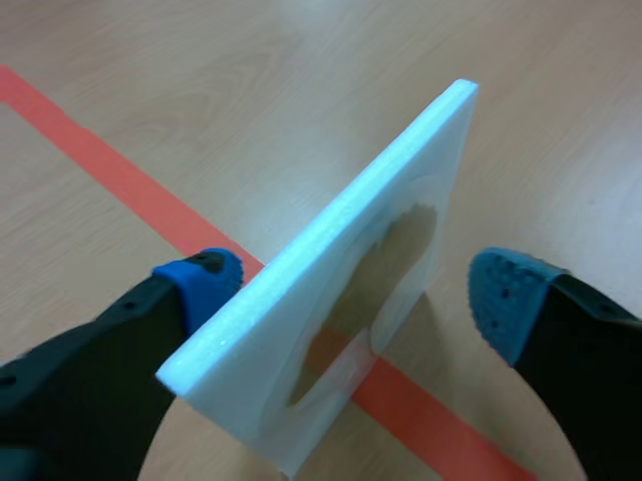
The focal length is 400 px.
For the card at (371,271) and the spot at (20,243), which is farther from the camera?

The spot at (20,243).

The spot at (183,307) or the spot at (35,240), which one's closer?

The spot at (183,307).

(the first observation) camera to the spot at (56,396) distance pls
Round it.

6 cm.

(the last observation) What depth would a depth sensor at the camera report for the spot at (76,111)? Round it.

25 cm.

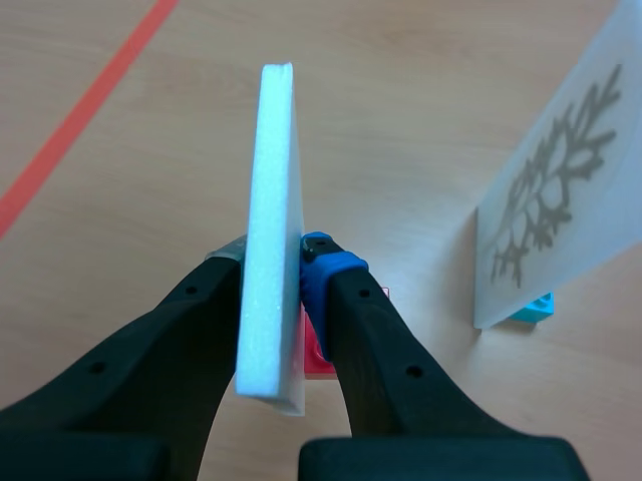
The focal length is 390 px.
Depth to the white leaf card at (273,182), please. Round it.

9 cm.

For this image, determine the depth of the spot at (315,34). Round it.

36 cm.

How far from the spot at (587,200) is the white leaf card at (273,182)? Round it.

12 cm.

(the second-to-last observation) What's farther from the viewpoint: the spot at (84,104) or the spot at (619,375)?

The spot at (84,104).

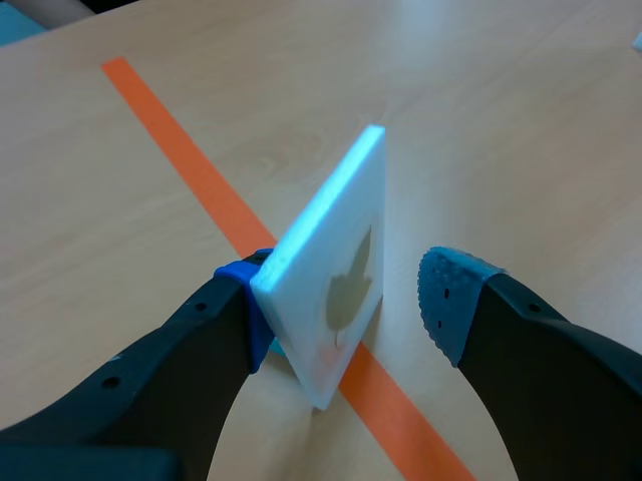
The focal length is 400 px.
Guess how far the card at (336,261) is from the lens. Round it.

12 cm.

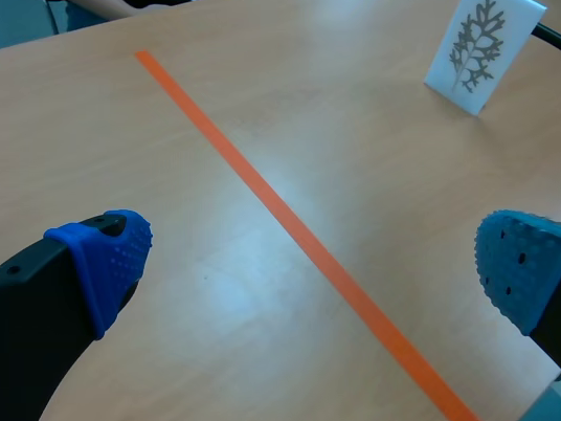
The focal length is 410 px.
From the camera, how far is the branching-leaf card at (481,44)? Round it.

50 cm.

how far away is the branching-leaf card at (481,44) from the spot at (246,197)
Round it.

34 cm.

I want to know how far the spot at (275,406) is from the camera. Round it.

31 cm.

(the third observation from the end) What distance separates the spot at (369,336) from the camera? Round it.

7 cm.

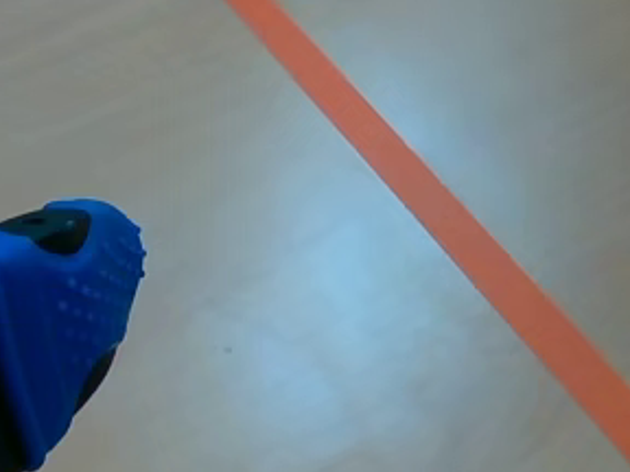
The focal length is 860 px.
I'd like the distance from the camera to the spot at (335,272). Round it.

34 cm.

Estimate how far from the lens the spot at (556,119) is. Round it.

38 cm.

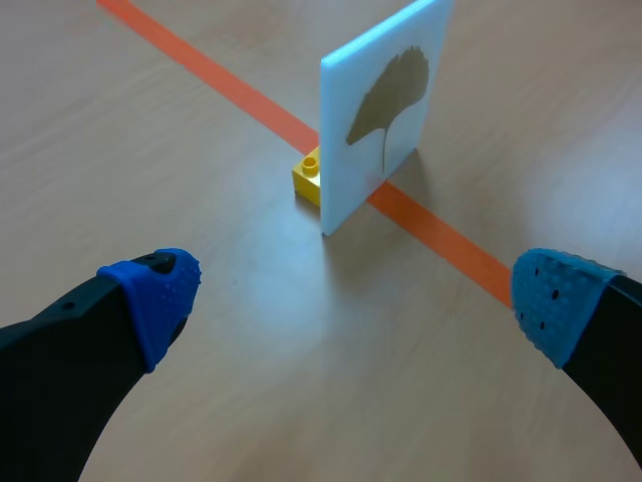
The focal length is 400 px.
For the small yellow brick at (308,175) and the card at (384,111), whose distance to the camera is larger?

The small yellow brick.

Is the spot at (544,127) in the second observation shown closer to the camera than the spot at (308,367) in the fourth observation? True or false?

True.

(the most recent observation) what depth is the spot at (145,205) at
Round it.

23 cm.

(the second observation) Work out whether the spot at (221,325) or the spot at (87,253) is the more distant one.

The spot at (87,253).

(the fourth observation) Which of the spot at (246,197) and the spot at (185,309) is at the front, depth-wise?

The spot at (185,309).

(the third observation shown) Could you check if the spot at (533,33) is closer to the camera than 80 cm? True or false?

True.

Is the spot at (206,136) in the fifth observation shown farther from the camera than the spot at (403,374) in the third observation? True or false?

True.

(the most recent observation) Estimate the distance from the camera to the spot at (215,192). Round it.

24 cm.

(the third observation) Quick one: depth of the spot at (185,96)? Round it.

29 cm.

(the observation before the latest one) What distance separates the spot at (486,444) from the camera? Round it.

30 cm.

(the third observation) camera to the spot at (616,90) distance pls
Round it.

26 cm.

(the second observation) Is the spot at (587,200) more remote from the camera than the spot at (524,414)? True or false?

False.

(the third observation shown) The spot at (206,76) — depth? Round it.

30 cm.

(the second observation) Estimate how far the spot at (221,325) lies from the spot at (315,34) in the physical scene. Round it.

33 cm.

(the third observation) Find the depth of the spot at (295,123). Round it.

26 cm.

